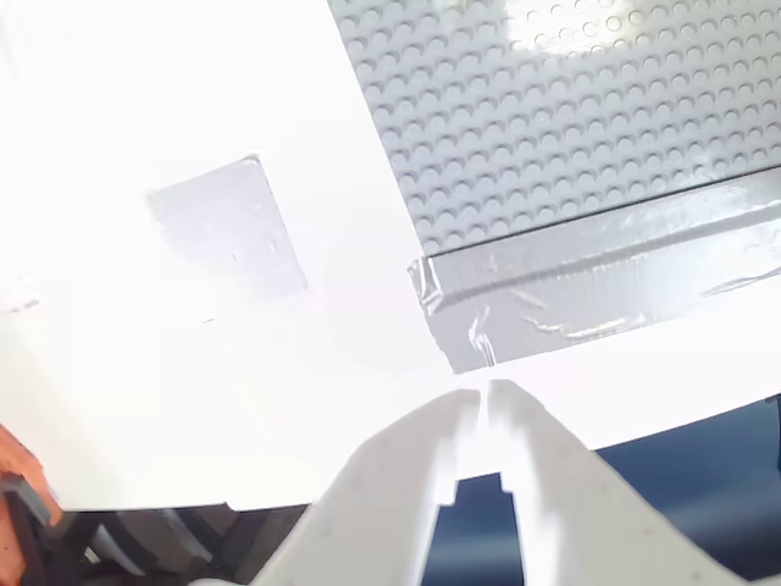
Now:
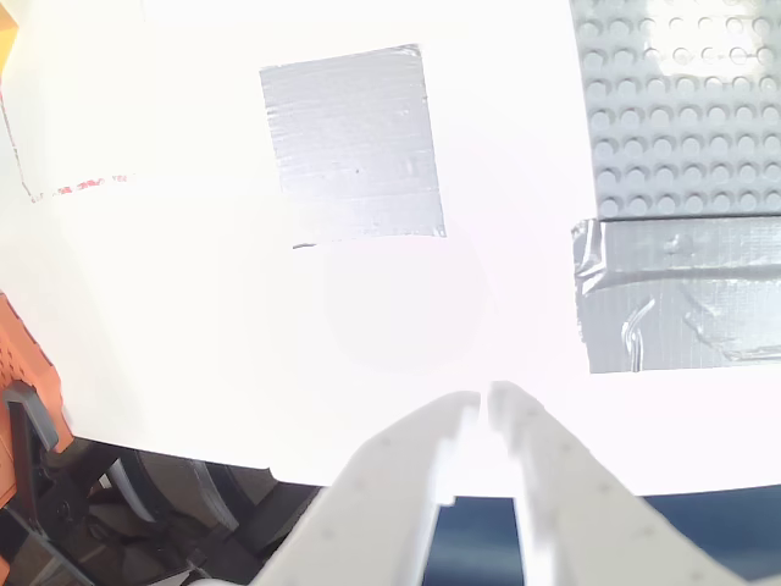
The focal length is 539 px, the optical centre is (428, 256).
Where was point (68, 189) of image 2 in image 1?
[17, 309]
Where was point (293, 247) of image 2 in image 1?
[200, 323]
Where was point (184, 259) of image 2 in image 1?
[122, 349]
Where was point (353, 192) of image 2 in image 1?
[235, 274]
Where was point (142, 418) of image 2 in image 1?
[119, 484]
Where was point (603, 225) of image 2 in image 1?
[430, 260]
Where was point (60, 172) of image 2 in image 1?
[5, 297]
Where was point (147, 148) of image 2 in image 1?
[71, 267]
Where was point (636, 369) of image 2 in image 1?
[491, 364]
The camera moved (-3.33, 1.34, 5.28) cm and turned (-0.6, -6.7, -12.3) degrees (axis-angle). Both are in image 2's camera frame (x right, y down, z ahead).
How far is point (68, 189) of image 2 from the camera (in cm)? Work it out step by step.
Match in image 1: (17, 309)
Lens distortion: too large to triangulate
Estimated depth ≈ 23.0 cm
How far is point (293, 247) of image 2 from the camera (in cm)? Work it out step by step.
Match in image 1: (200, 323)
Lens distortion: too large to triangulate
Estimated depth ≈ 21.1 cm
